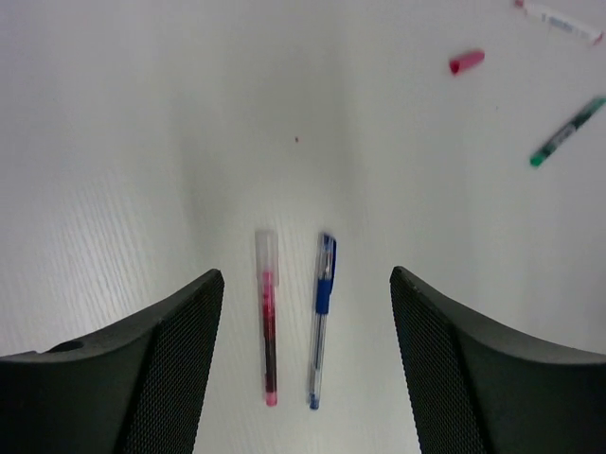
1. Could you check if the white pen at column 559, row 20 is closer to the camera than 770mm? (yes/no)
yes
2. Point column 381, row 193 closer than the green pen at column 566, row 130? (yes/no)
yes
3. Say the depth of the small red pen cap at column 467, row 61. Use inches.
That's 12.6in.
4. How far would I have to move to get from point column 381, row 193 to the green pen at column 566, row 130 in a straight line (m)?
About 0.221m.
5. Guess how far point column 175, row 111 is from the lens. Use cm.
25.3cm.
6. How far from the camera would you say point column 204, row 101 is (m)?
Its depth is about 0.258m.
